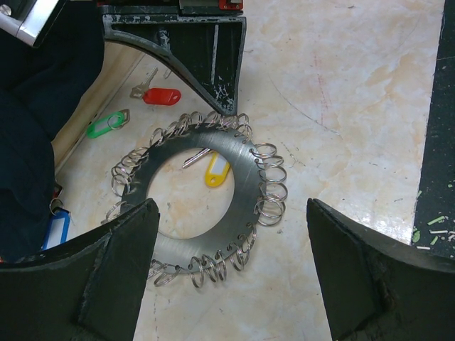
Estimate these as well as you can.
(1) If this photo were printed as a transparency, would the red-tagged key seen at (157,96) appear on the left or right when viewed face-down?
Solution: right
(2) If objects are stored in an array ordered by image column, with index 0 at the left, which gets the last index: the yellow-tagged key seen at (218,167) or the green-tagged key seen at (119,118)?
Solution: the yellow-tagged key
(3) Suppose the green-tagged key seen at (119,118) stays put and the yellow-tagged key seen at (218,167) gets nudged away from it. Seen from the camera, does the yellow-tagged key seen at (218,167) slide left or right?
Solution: right
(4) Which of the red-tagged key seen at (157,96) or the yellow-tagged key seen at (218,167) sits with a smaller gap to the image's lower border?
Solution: the yellow-tagged key
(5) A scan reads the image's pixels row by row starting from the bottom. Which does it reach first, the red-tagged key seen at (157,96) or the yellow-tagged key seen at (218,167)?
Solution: the yellow-tagged key
